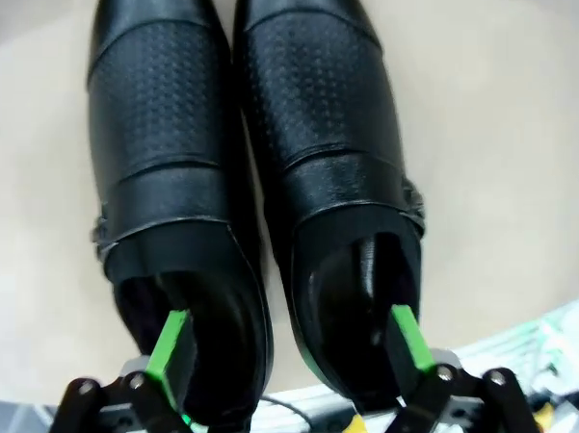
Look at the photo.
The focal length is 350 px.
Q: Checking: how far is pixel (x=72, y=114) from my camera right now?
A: Pixel (x=72, y=114) sits about 185 millimetres away.
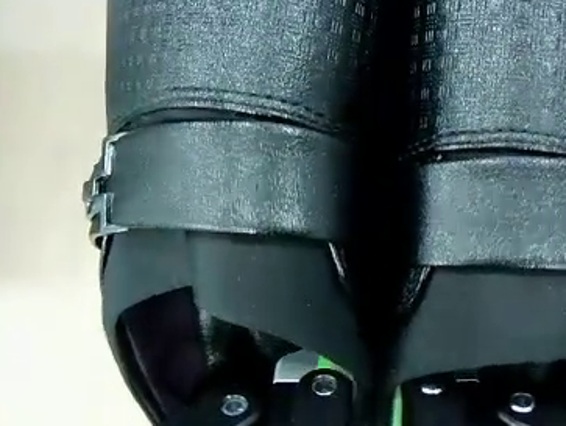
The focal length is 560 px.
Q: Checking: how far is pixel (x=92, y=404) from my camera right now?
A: Pixel (x=92, y=404) sits about 342 millimetres away.
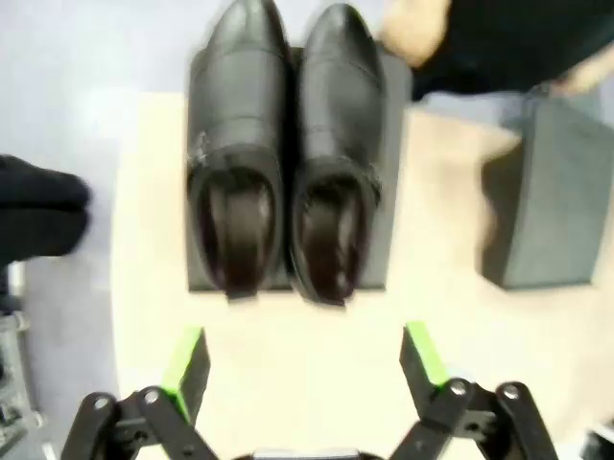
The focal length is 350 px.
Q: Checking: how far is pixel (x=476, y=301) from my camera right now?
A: Pixel (x=476, y=301) sits about 453 millimetres away.
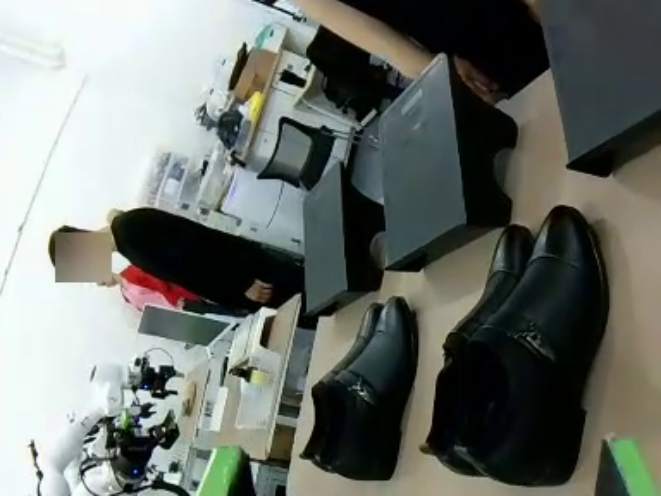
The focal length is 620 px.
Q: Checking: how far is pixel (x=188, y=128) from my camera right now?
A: Pixel (x=188, y=128) sits about 5906 millimetres away.
